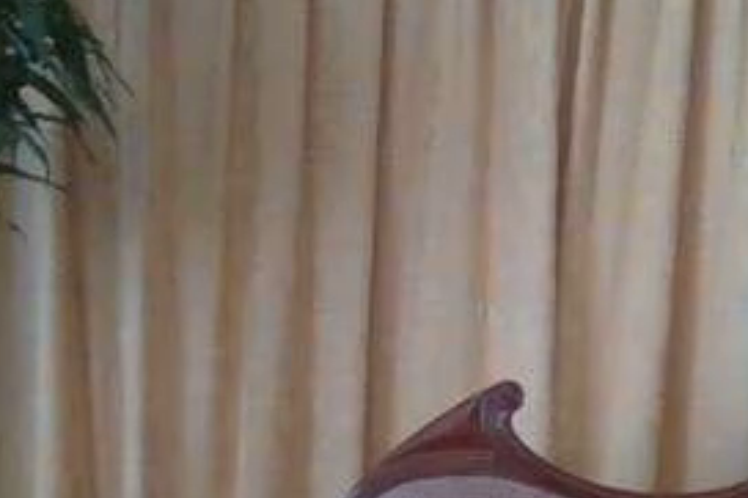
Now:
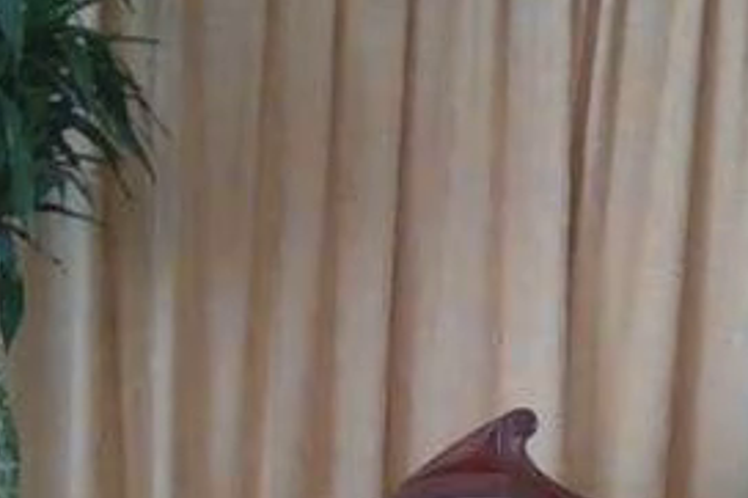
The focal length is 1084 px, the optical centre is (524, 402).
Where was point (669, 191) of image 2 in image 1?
[662, 152]
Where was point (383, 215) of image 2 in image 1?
[362, 179]
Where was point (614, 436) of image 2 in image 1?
[605, 409]
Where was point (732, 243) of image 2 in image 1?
[728, 207]
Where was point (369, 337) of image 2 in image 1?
[348, 307]
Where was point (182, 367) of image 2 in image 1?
[153, 339]
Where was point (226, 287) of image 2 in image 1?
[198, 255]
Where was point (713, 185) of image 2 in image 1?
[708, 147]
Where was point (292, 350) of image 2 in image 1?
[268, 321]
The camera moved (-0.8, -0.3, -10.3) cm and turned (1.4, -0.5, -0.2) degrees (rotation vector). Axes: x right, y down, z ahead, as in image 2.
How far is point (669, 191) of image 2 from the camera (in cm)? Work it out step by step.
Same point in image 1: (662, 152)
Lens distortion: small
With the camera's turn undone = (662, 152) rotated by (-1.4, 0.5, 0.2) degrees = (672, 180)
Shift in y = 180 − 191 = -11 px
Pixels from centre = 180 − 402 = -222 px
Depth = (focal length × move down − pixels from centre × move ahead) ÷ shift = (1084 × (-0.3) − (-222) × (-10.3)) ÷ (-11) = (-325.2 − 2286.6) ÷ (-11) = -2611.8 ÷ (-11) = 237.4 cm
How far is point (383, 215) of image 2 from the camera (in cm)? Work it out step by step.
Same point in image 1: (362, 179)
Lens distortion: small
With the camera's turn undone = (362, 179) rotated by (-1.4, 0.5, 0.2) degrees = (373, 206)
Shift in x = 373 − 383 = -10 px
Pixels from centre = 373 − 524 = -151 px
Depth = (focal length × move right − pixels from centre × move ahead) ÷ shift = (1084 × (-0.8) − (-151) × (-10.3)) ÷ (-10) = (-867.2 − 1555.3) ÷ (-10) = -2422.5 ÷ (-10) = 242.2 cm
